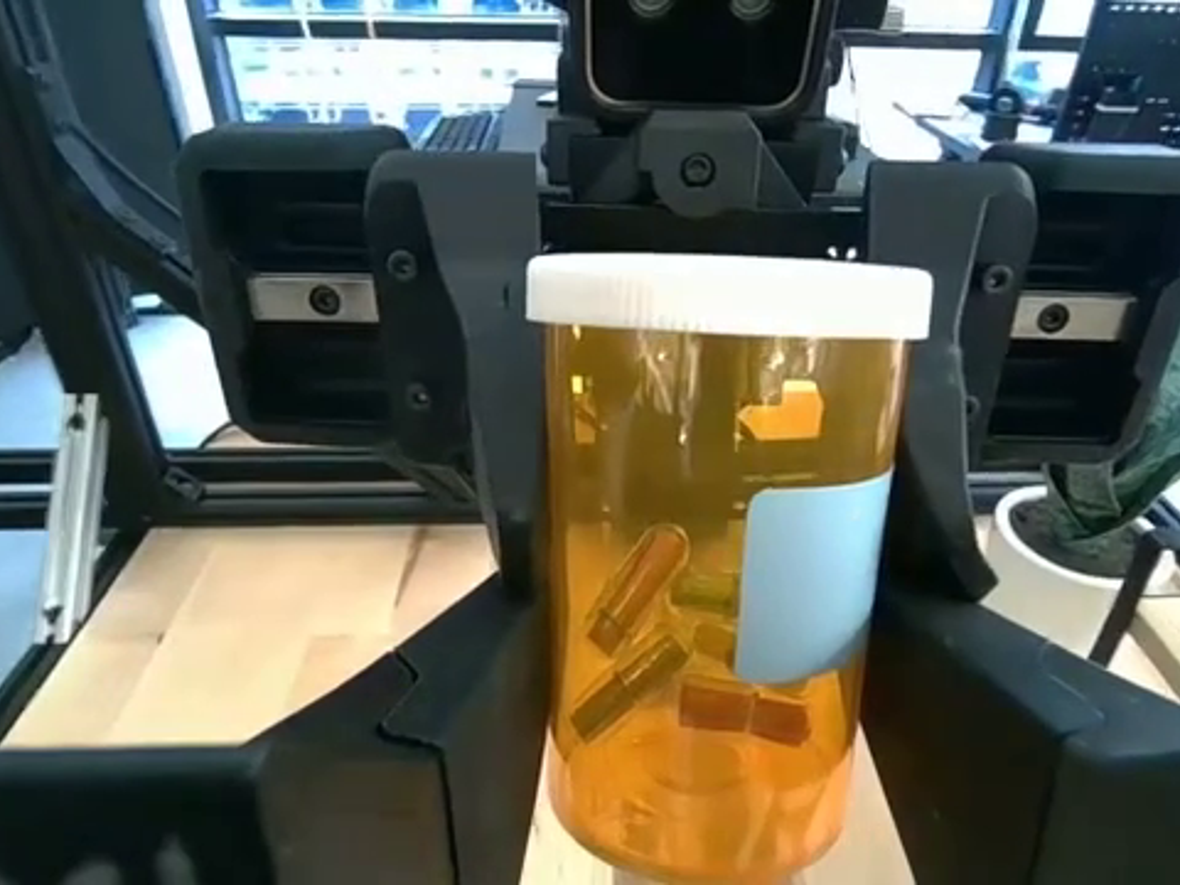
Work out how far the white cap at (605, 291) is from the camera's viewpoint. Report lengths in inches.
3.2 in
